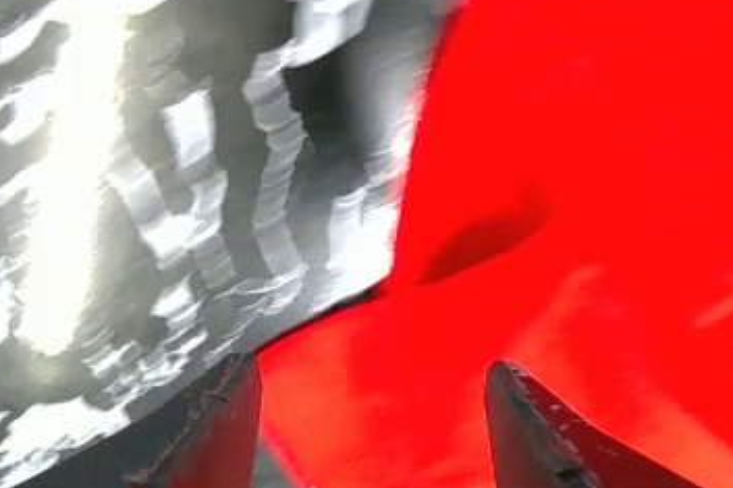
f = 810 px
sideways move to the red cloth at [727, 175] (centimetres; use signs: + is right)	10
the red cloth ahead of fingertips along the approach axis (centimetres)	9
